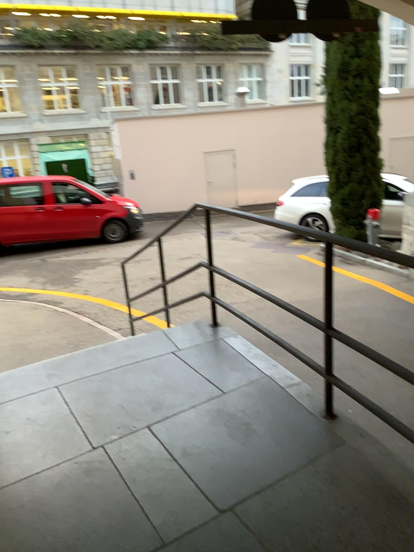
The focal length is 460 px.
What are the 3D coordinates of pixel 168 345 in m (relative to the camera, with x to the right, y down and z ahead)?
(-0.27, 0.53, 3.22)

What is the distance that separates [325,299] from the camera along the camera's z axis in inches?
84.2

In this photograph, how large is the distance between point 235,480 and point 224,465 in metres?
0.10

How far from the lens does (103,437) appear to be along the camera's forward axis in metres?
2.26

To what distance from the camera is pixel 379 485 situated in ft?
6.00

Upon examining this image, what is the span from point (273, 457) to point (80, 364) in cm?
153

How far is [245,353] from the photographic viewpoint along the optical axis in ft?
9.79

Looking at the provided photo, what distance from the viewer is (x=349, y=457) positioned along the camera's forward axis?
1.99m

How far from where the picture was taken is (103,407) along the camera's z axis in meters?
2.52

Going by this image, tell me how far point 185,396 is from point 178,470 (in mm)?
594

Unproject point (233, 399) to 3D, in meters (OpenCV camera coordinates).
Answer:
(0.15, 0.71, 2.52)

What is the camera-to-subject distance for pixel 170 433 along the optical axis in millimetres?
2254

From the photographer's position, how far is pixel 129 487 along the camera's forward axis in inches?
75.7

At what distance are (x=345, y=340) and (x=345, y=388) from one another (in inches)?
8.7

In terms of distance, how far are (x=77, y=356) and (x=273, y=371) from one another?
4.41 feet

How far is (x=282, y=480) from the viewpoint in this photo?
6.21 ft

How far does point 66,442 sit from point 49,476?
24cm

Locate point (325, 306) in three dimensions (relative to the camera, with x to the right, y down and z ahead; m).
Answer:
(0.56, 0.17, 2.13)
